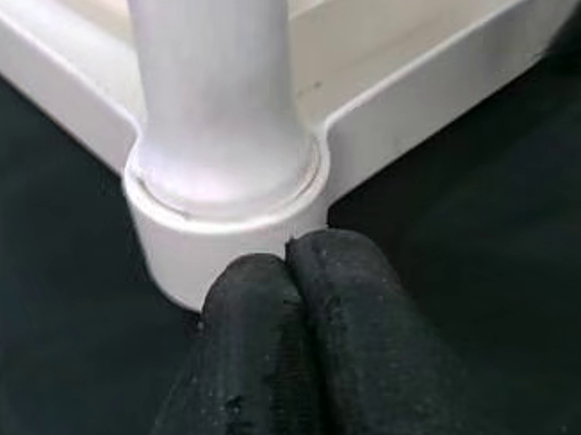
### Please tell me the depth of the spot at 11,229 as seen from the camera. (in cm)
Looks like 24.0 cm.

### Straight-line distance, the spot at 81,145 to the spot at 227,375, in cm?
Around 21.9 cm, point to point.

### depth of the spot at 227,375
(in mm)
The camera is 66 mm from the spot at 227,375.

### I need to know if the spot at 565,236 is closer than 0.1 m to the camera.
No

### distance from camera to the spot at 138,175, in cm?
Approximately 19.8 cm.

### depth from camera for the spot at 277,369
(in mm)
Maybe 66 mm.

